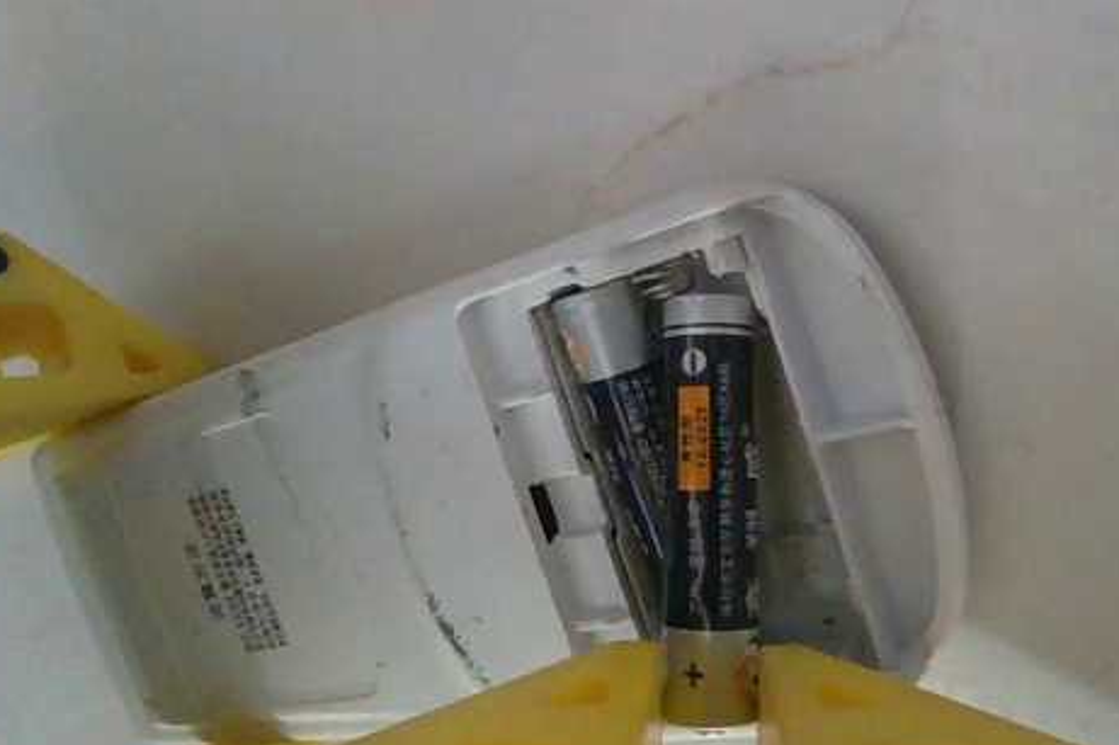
measured depth of the battery at (709,326)	9.6 cm
max dimension of the battery at (709,326)	4.2 cm
